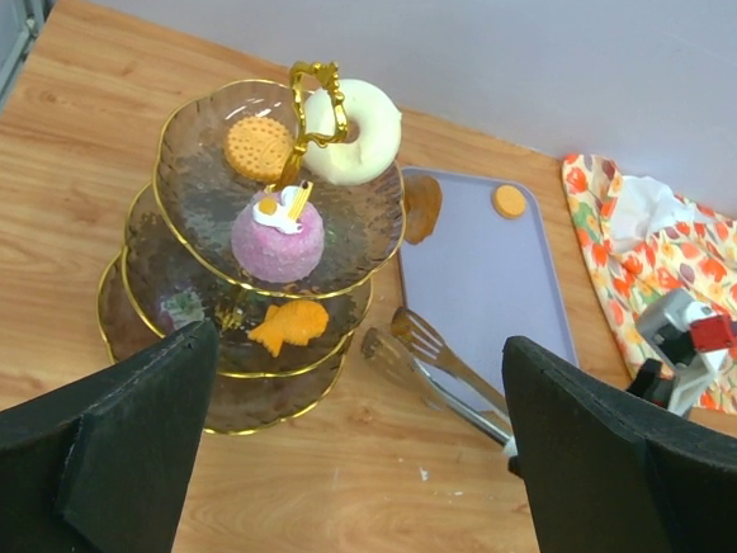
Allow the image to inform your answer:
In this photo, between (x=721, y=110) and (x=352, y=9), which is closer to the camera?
(x=352, y=9)

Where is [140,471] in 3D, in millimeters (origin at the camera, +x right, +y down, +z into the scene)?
(-42, 36, 99)

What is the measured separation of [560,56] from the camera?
0.663 m

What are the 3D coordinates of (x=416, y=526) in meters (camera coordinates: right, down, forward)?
(0.046, 0.241, 0.527)

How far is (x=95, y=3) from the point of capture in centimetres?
63.1

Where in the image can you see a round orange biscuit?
(260, 149)

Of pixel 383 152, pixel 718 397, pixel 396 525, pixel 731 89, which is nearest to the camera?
pixel 383 152

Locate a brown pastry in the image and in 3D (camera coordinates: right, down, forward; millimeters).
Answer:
[421,207], at (65, -84, 667)

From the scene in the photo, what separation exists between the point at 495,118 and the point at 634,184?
0.815 ft

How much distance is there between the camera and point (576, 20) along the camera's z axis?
2.032 feet

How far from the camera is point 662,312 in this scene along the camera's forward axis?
0.323 meters

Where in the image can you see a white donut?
(355,132)

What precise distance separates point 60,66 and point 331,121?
1.356ft

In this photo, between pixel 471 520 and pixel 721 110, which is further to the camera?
pixel 721 110

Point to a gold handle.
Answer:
[315,91]

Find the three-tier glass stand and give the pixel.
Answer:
(194,204)

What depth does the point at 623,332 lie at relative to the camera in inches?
27.78

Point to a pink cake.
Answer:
[278,236]

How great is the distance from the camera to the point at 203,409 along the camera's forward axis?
13.9 cm

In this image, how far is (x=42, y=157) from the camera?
0.538m

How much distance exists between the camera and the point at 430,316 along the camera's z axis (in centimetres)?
62.8

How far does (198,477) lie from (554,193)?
60.2 centimetres

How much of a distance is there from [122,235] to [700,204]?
0.875 metres
